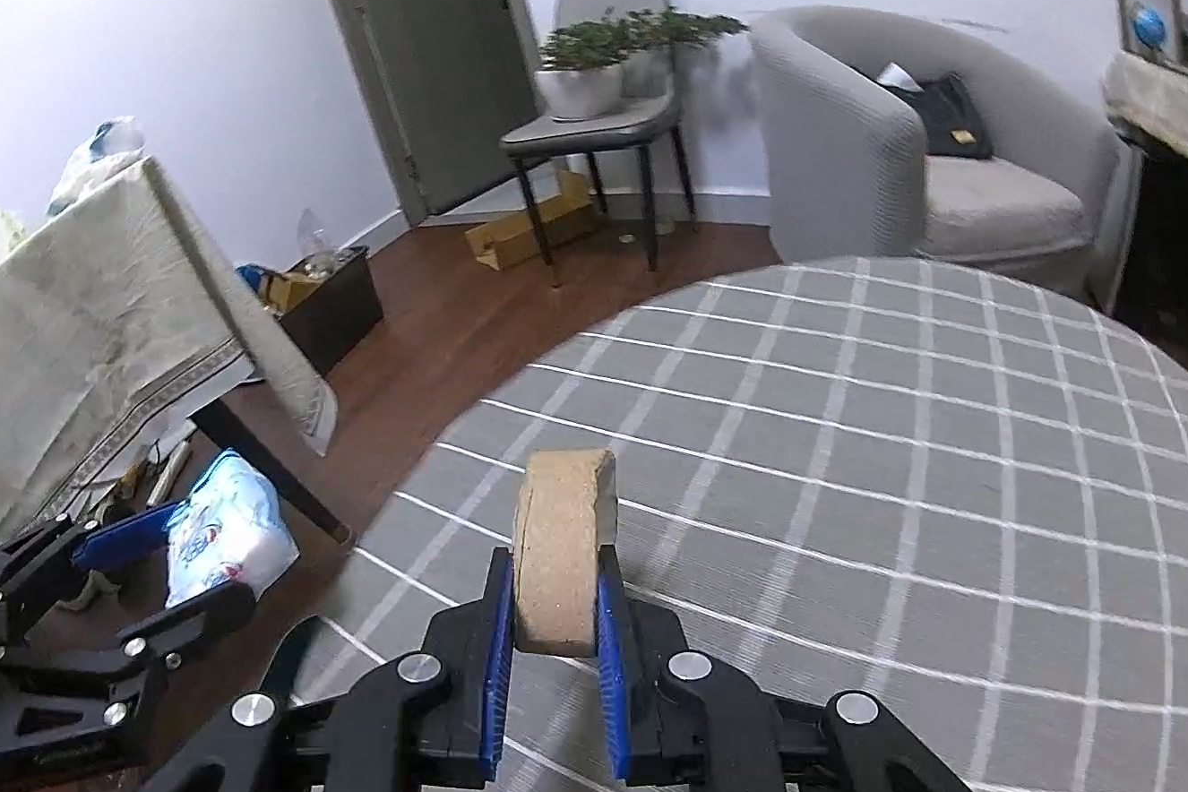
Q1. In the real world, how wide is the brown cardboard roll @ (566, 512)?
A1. Probably around 1.8 centimeters.

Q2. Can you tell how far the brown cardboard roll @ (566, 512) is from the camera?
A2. The depth is 11.8 centimeters.

